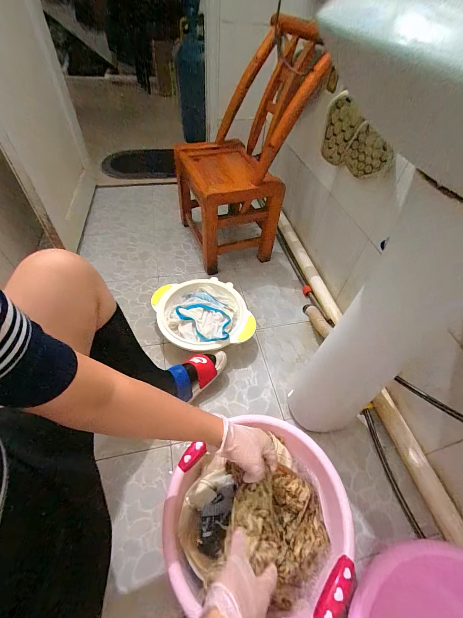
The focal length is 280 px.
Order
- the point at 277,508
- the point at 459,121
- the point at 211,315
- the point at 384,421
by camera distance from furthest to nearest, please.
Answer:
1. the point at 211,315
2. the point at 384,421
3. the point at 459,121
4. the point at 277,508

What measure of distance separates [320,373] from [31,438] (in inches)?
26.94

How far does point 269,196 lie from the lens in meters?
0.957

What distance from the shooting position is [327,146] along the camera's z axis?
0.810 m

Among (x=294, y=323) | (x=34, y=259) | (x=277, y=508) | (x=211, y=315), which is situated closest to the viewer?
(x=34, y=259)

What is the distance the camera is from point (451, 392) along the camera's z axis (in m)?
0.575

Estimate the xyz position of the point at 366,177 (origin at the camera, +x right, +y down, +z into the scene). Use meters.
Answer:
(0.351, -0.340, 0.716)

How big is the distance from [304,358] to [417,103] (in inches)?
25.79

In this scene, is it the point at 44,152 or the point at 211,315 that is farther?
the point at 44,152

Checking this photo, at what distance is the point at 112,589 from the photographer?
1.699 ft

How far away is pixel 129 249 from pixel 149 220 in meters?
0.265

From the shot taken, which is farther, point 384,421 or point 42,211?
point 42,211

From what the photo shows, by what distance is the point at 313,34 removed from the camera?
2.301ft

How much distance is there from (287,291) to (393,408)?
20.69 inches

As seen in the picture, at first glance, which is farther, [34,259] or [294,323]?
[294,323]

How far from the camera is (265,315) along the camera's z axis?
988 millimetres

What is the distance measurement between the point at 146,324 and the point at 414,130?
0.863 metres

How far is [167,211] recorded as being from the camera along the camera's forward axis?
1.410m

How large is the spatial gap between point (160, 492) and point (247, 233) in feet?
2.818

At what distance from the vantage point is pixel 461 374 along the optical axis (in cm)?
55.7

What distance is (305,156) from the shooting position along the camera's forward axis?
109.7 centimetres

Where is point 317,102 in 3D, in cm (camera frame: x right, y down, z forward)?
(26.4, -63.2, 84.8)

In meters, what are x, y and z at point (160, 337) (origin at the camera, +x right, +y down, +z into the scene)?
(-0.228, 0.093, 0.892)
